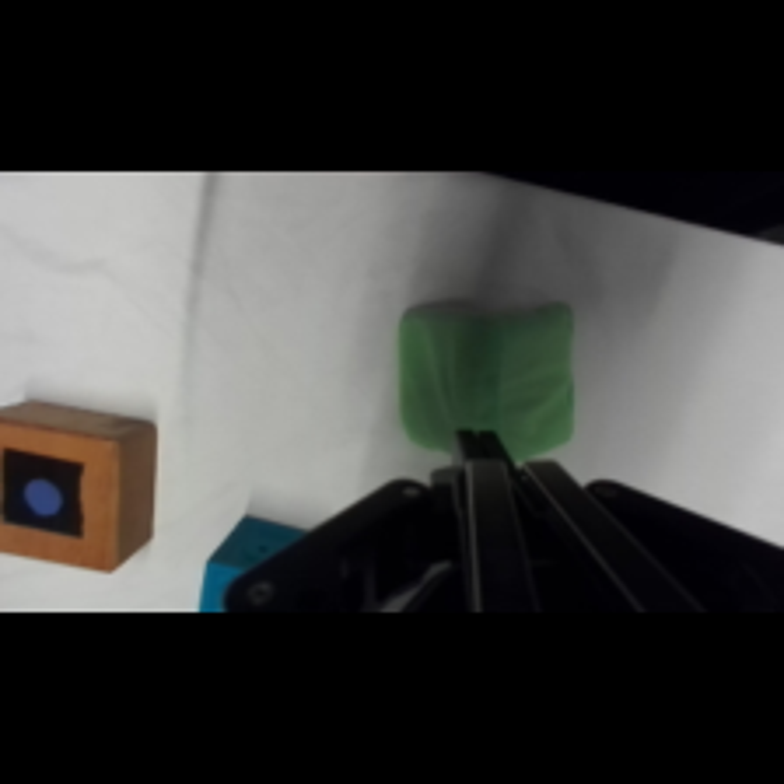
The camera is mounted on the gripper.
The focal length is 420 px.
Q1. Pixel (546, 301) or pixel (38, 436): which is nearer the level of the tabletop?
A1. Pixel (546, 301)

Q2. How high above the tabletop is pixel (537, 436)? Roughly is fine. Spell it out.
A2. Three centimetres

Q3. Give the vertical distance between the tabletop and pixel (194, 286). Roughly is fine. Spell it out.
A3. Zero centimetres

